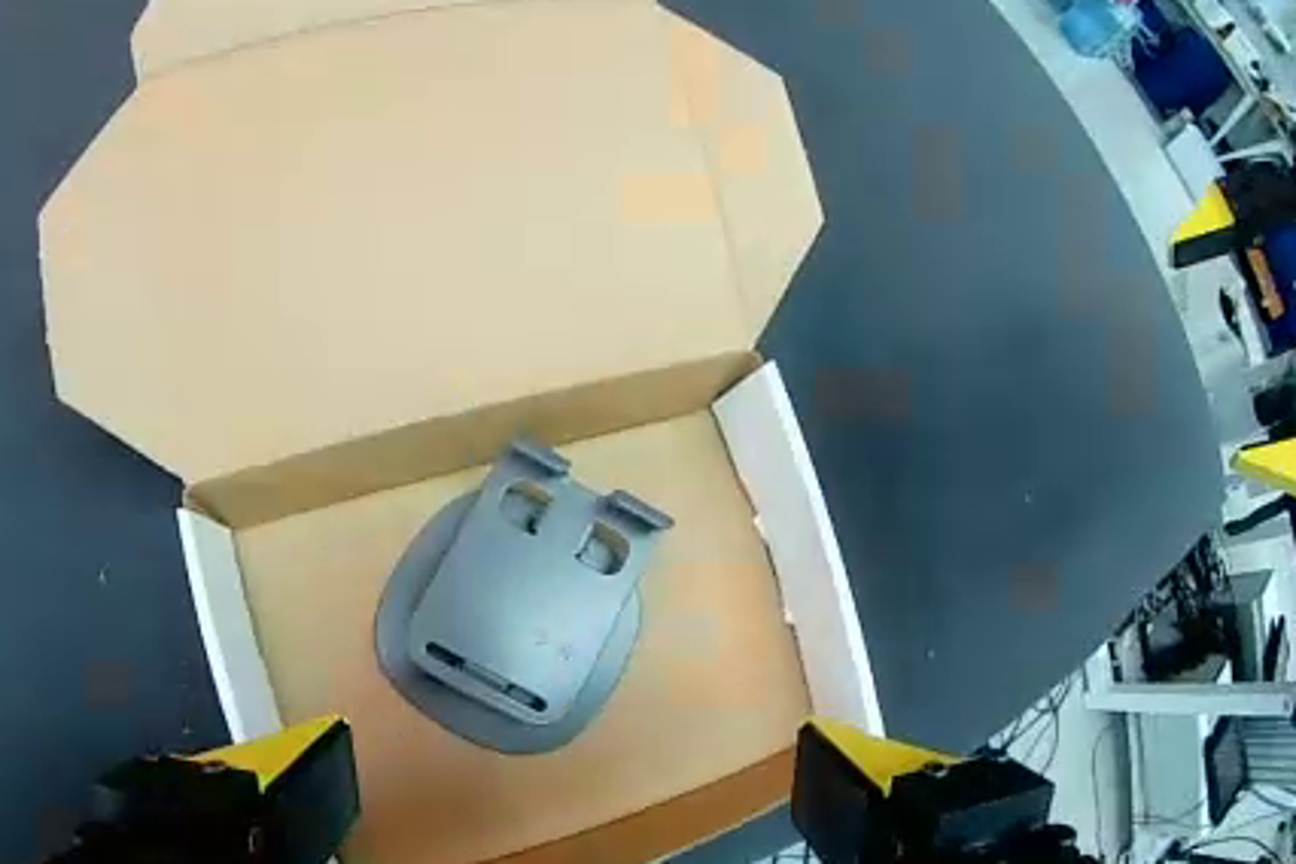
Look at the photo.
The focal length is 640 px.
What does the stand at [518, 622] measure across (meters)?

0.082 m, roughly.

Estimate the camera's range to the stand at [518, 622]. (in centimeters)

19.5 cm or so.

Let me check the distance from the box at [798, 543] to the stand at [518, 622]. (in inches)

Estimated: 3.8 in.

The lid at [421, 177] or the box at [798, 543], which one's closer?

the lid

